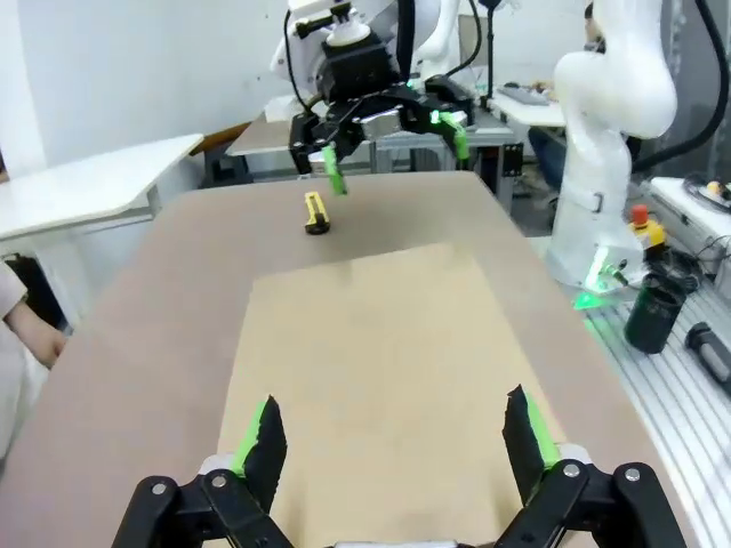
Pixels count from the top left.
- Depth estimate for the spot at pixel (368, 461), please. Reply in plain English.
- Looking through the camera, the spot at pixel (368, 461) is about 195 millimetres away.
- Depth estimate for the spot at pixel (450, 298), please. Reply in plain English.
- Looking through the camera, the spot at pixel (450, 298) is about 290 millimetres away.
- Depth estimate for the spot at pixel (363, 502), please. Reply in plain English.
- Looking through the camera, the spot at pixel (363, 502) is about 177 millimetres away.
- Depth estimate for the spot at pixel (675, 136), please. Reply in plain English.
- Looking through the camera, the spot at pixel (675, 136) is about 2362 millimetres away.
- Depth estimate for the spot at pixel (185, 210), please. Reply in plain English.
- Looking through the camera, the spot at pixel (185, 210) is about 676 millimetres away.
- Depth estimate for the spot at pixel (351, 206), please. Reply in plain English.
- Looking through the camera, the spot at pixel (351, 206) is about 649 millimetres away.
